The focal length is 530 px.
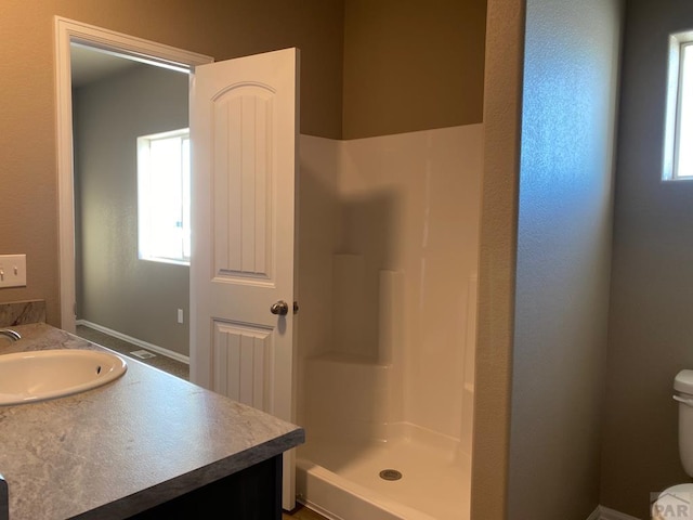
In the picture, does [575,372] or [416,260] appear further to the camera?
[416,260]

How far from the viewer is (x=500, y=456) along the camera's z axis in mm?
1565

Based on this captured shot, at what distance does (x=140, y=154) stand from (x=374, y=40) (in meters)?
2.97

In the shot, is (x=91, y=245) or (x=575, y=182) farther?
(x=91, y=245)

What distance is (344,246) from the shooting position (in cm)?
321

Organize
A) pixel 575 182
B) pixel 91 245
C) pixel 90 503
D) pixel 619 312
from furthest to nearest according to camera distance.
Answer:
pixel 91 245 → pixel 619 312 → pixel 575 182 → pixel 90 503

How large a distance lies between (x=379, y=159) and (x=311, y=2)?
3.13 feet

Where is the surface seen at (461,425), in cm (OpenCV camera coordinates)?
(58, 83, 264)

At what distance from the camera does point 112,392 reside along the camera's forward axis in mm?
1202

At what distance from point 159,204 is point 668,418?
4472mm

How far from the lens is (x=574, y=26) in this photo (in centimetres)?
177

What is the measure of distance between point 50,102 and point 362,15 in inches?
73.3

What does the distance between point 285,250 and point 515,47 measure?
121 cm

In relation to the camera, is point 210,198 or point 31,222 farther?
point 210,198

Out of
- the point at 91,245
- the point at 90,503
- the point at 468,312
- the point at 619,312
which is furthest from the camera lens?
the point at 91,245

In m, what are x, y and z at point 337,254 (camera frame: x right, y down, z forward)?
(-0.06, -0.04, 3.19)

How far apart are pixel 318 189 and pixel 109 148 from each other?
3.43 meters

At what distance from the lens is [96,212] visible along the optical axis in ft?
18.9

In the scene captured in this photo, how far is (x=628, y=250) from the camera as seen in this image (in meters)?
2.19

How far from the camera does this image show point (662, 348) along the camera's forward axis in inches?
83.3

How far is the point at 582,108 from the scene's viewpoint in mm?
1863

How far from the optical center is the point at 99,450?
36.0 inches

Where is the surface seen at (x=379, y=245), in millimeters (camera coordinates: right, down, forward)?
(192, -85, 3059)
